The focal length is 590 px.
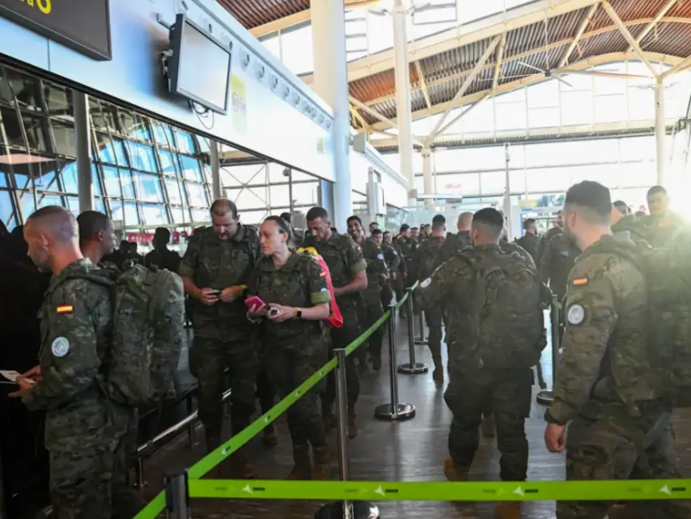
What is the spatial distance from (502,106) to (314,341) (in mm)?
25334

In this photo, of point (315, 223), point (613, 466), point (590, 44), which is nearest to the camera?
point (613, 466)

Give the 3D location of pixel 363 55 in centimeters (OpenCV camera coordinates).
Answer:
(65, -715, 2060)

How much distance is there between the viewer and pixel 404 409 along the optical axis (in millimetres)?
5456

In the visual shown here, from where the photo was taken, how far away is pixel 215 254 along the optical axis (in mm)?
4347

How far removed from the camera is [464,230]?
23.1 feet

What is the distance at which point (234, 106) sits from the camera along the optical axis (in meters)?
6.09

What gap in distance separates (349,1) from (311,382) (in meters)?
16.1

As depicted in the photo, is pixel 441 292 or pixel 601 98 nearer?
pixel 441 292

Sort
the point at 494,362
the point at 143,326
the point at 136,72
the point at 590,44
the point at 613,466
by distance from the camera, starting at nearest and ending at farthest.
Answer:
the point at 613,466 < the point at 143,326 < the point at 494,362 < the point at 136,72 < the point at 590,44

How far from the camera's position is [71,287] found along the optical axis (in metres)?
2.50

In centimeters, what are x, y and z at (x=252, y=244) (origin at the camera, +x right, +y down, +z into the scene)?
(-69, -11, 439)

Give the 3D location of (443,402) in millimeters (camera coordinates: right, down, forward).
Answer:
(963, 1402, 5684)

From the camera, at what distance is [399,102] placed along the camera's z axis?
62.6 ft

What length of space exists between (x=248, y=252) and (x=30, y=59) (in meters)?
1.84

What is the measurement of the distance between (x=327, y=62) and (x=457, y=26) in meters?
11.2

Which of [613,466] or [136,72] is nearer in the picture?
[613,466]

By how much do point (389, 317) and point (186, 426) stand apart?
6.47ft

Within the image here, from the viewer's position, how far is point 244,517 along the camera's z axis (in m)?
3.53

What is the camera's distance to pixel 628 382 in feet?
7.27

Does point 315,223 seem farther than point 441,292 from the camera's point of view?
Yes

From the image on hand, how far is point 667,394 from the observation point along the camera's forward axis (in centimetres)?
222

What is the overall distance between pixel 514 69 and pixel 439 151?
5186 millimetres
